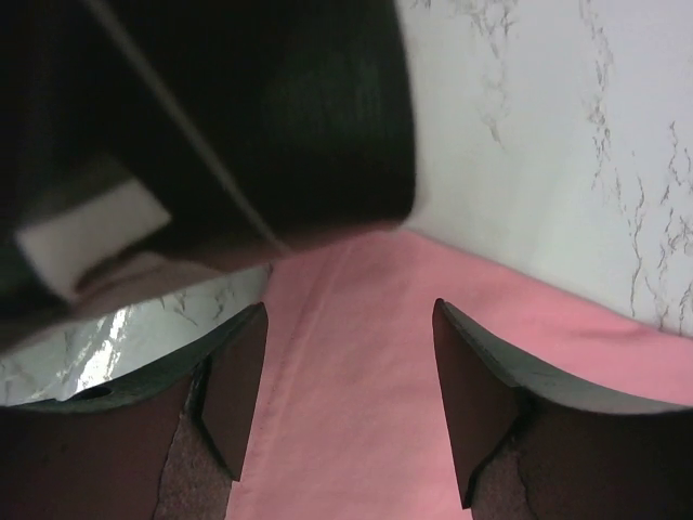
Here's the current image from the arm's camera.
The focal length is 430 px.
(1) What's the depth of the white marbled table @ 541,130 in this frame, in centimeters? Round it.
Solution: The depth is 18 centimeters.
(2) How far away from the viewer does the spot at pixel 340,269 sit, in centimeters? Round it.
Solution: Close to 17 centimeters.
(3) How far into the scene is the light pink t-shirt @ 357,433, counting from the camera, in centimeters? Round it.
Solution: I'd say 18 centimeters.
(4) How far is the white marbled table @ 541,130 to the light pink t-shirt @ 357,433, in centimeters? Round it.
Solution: Looks like 15 centimeters.
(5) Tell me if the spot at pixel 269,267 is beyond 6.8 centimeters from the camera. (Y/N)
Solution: Y
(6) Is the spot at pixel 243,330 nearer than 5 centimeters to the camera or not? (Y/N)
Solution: N
